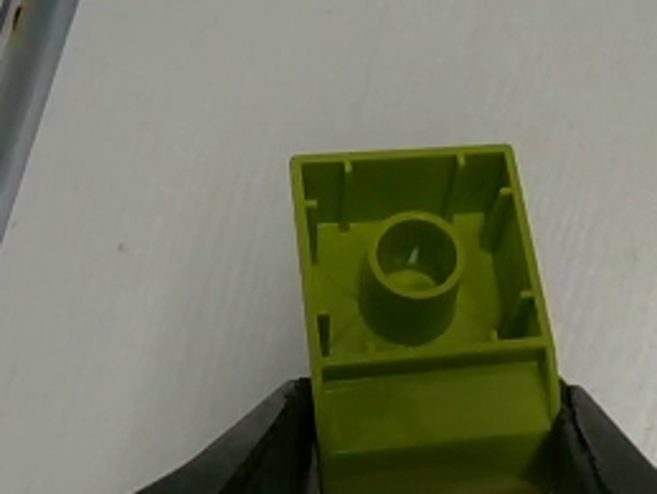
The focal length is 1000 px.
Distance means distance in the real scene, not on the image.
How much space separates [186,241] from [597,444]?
19.5 cm

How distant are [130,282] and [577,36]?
0.145 m

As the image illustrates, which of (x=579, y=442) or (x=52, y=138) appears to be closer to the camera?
(x=579, y=442)

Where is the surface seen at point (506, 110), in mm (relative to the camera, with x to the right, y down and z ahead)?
(50, -38, 278)

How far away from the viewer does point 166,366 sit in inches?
11.25

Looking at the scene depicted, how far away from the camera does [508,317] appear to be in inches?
5.39

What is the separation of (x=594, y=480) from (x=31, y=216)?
236 millimetres

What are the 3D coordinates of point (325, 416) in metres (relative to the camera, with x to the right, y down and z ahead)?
(0.000, 0.022, 0.126)

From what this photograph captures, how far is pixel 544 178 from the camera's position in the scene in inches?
10.68

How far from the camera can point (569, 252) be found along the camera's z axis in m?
0.265

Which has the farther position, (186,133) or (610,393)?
(186,133)

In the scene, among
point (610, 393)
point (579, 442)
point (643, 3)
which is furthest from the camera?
point (643, 3)

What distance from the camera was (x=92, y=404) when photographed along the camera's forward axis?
0.288m

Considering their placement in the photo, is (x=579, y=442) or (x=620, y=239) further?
(x=620, y=239)

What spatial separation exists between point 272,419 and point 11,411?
0.617 ft

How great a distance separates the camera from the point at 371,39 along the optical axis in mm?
293

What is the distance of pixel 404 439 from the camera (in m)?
0.124

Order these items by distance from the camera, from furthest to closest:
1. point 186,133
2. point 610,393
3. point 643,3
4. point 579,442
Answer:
point 186,133 > point 643,3 > point 610,393 > point 579,442

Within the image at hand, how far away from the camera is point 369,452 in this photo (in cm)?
12.4

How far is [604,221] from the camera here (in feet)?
0.868

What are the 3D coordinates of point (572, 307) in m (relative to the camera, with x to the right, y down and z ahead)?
(0.066, 0.016, 0.262)

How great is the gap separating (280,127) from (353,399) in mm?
176

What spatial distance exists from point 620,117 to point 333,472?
17.7cm
